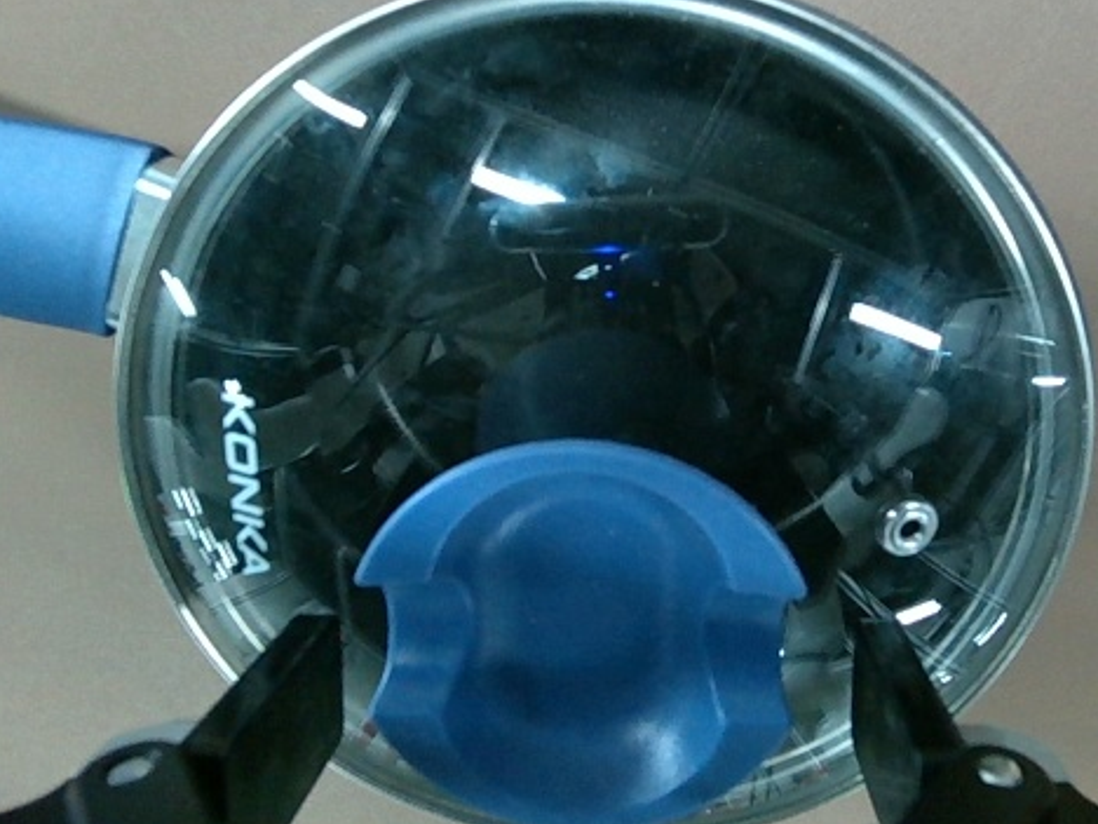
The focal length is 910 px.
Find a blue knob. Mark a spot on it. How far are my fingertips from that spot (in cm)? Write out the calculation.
Where the fingertips would meet: pixel (600, 640), depth: about 16.4 cm
Blue knob: pixel (575, 627), depth: about 13.0 cm
Forward = object depth - fingertip depth = 13.0 - 16.4 = -3.4 cm
Right of the fingertips: about -0.1 cm
Down from the fingertips: about -1.5 cm
Total distance = sqrt(forward^2 + right^2 + down^2) = sqrt((-3.4)^2 + (-0.1)^2 + (-1.5)^2) = 3.7 cm
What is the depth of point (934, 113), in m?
0.14
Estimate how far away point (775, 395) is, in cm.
15.4
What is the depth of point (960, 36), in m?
0.22
